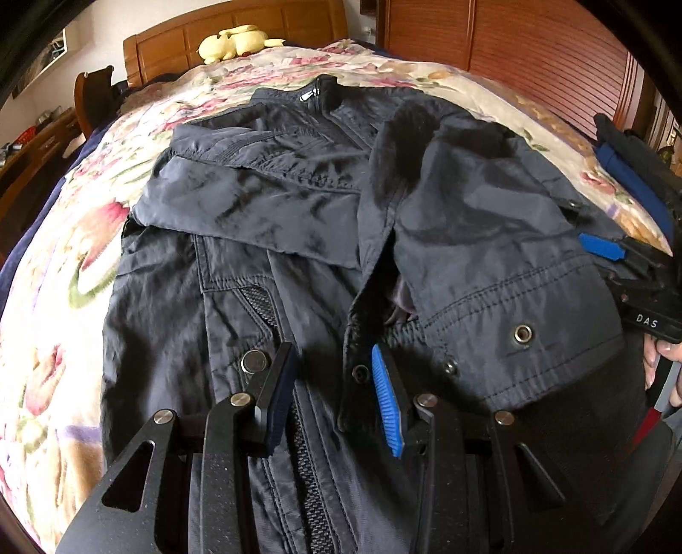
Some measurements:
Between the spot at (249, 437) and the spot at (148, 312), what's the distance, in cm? 12.6 cm
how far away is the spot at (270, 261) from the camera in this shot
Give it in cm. 15.9 cm
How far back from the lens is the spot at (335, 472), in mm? 87 mm
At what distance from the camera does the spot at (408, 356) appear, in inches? 4.8 in
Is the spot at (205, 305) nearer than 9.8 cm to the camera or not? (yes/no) no
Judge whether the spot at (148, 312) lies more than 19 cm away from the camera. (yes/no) no
